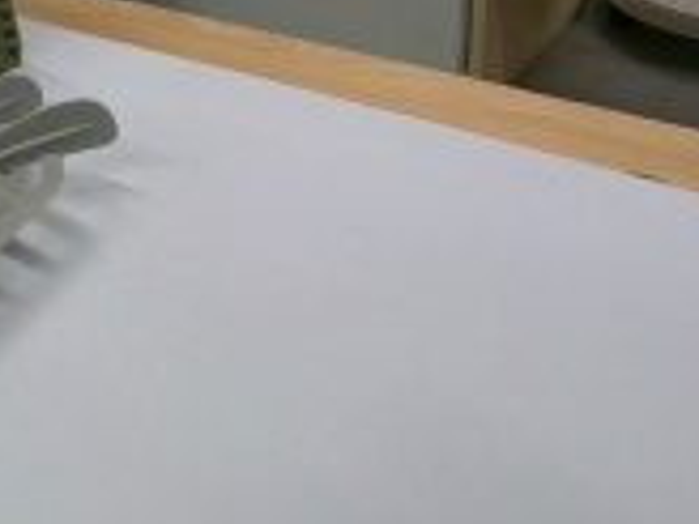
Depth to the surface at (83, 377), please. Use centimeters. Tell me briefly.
I'd say 34.8 centimeters.
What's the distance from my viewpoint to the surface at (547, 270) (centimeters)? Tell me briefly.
Looks like 39.9 centimeters.
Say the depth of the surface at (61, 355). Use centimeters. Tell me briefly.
The camera is 35.8 centimeters from the surface at (61, 355).
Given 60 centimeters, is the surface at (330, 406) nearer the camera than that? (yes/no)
Yes.
